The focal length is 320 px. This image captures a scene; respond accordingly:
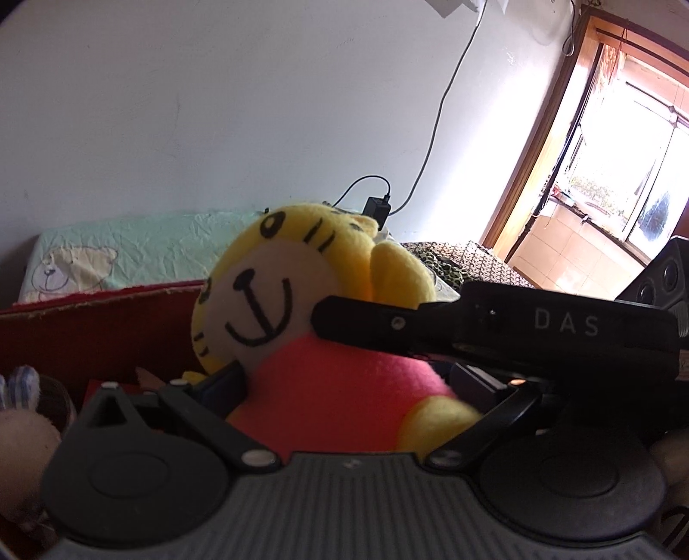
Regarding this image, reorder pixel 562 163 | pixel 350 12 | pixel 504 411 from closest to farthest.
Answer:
pixel 504 411
pixel 350 12
pixel 562 163

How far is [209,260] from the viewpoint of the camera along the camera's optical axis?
0.478 metres

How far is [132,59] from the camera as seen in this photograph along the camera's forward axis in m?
0.320

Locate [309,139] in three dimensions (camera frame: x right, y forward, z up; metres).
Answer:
(-0.098, 0.647, 0.320)

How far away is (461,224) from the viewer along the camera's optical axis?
51.11 inches

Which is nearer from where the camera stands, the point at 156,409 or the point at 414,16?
the point at 156,409

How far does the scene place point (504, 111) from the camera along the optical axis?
994 millimetres

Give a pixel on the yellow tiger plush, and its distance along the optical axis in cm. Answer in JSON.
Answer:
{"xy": [301, 318], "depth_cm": 12.8}

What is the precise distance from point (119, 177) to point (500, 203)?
1.516m

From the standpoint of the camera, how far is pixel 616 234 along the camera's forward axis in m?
1.882

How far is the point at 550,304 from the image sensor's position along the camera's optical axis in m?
0.075

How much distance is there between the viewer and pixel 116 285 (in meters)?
0.354

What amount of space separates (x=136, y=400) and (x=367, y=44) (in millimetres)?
747

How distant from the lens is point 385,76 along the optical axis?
0.642 m

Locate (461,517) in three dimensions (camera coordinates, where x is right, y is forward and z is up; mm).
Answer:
(19, 43, -41)

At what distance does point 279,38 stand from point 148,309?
0.534 metres

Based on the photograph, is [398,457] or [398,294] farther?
[398,294]

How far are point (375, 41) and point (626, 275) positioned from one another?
8.348 ft
